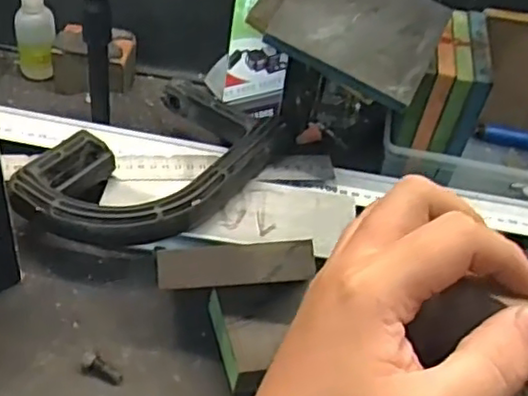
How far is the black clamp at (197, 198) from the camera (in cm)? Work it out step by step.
Endpoints: (55, 234), (278, 116)
Real size ≈ 19.8 cm
Apparent size = √((278 - 55)² + (234 - 116)²) = 252 px
Focal length ≈ 670 px
Depth = focal length · real size / apparent size = 670 · 19.8 / 252 = 52.6 cm
